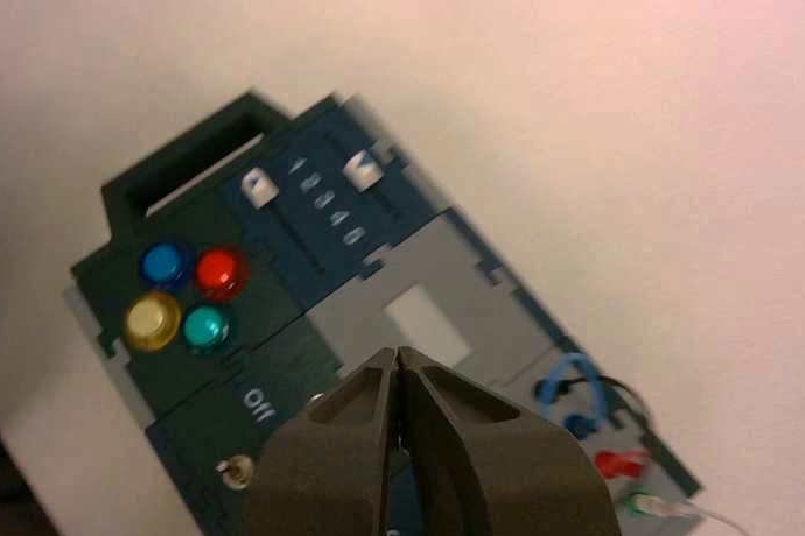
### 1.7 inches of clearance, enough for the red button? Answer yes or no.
Yes.

